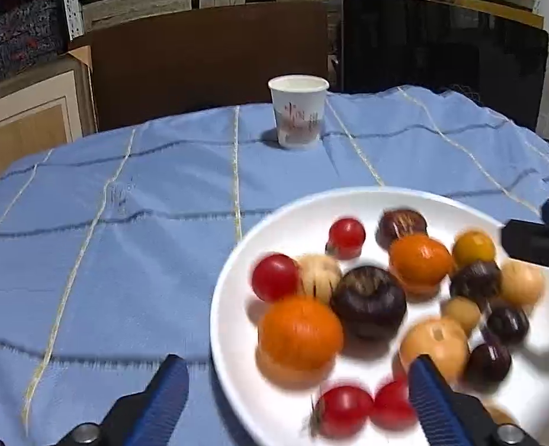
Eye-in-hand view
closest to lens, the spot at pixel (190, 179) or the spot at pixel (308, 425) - The spot at pixel (308, 425)
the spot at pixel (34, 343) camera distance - 230 mm
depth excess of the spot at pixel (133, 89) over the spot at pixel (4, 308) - 888 mm
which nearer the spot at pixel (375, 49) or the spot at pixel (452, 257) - The spot at pixel (452, 257)
